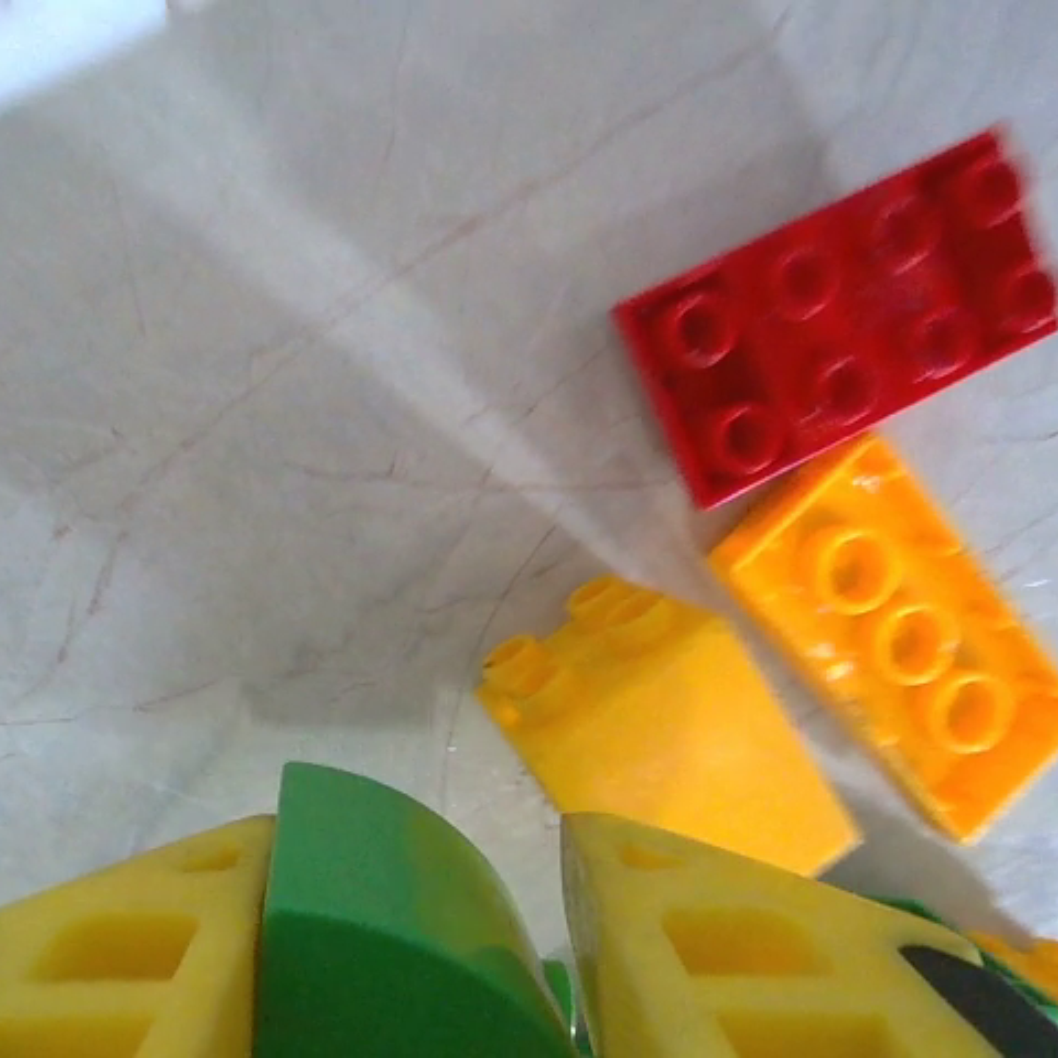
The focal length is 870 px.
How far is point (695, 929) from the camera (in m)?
0.066
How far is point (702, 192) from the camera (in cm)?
13.7
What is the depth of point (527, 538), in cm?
13.8
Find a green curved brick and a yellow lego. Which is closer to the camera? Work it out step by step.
Green curved brick: at (397, 953), depth ~ 6.5 cm
Yellow lego: at (849, 563), depth ~ 13.6 cm
Compare the depths: 6.5 < 13.6
Closer: green curved brick
